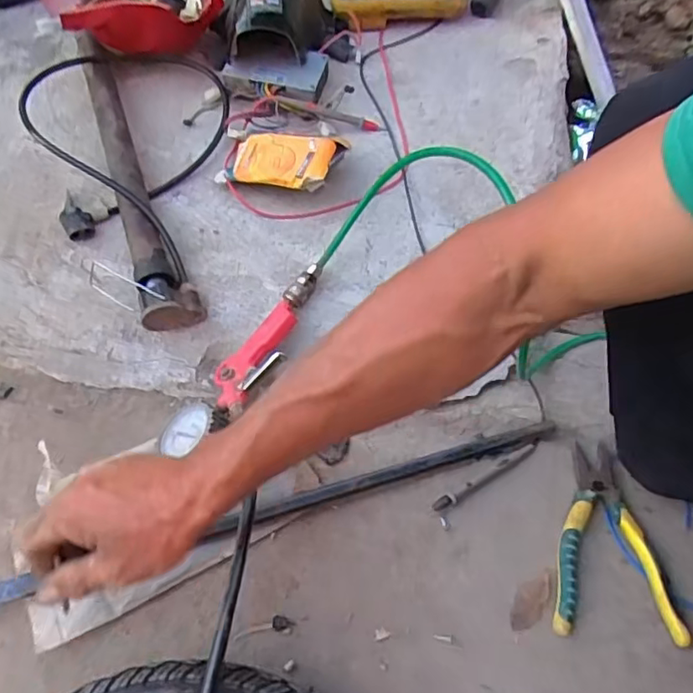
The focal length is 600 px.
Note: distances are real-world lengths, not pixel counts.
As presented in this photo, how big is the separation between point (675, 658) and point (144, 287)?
595 mm

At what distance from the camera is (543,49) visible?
86.3 cm

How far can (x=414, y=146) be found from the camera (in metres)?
0.775

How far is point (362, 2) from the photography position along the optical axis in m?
0.845

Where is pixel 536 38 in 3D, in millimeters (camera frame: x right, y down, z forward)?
(276, -447, 868)

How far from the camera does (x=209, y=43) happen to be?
2.613 ft

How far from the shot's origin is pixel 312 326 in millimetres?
643

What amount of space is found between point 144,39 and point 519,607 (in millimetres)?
807

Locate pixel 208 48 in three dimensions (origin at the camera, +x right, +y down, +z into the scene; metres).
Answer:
(-0.184, -0.398, 0.798)

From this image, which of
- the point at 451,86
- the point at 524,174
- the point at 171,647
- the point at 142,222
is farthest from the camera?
the point at 451,86

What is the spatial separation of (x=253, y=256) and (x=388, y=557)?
1.162 feet

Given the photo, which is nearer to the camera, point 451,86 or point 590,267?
point 590,267

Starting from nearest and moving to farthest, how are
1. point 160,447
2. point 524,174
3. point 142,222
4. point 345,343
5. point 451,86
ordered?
point 345,343 < point 160,447 < point 142,222 < point 524,174 < point 451,86

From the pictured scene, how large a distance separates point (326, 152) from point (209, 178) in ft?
0.535

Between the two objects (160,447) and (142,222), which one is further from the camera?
(142,222)

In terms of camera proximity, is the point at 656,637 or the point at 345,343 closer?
the point at 345,343

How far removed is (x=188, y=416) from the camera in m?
0.585

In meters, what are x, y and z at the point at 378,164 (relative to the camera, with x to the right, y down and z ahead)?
(0.040, -0.228, 0.749)

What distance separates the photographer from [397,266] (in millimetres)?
678

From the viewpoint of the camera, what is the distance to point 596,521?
57.3cm

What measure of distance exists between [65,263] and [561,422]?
0.580m

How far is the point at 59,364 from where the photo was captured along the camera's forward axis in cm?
64.9

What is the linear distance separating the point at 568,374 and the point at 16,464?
599 millimetres
